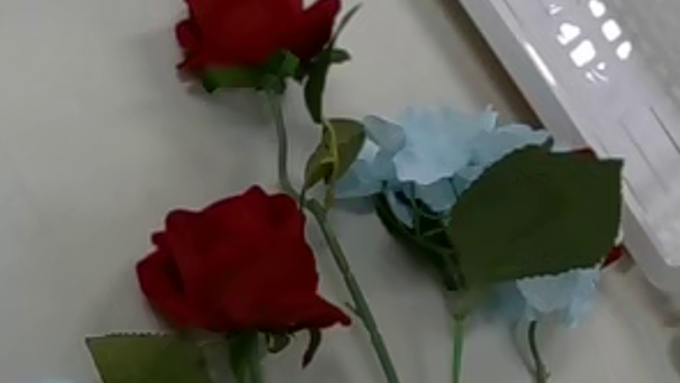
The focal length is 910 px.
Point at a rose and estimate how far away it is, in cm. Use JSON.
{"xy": [252, 259], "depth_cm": 39.9}
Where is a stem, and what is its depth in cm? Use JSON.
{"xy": [538, 361], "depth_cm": 57.5}
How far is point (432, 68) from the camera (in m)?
0.635
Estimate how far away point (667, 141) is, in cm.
77.0
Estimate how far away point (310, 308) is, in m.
0.406
